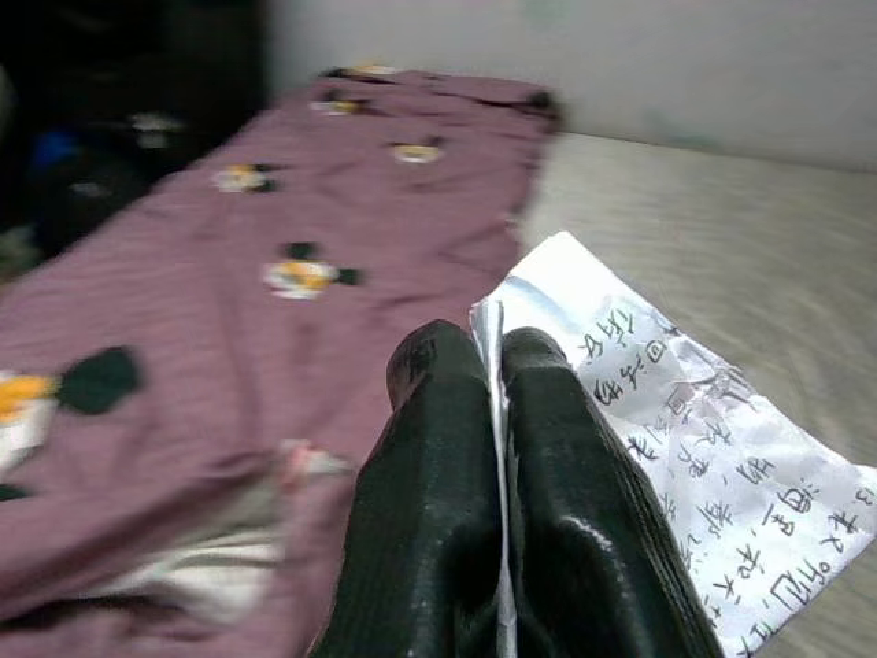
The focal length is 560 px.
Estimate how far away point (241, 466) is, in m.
0.40
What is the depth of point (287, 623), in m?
0.33
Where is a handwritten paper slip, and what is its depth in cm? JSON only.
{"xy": [769, 513], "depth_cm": 10.9}
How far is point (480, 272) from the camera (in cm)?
77.9
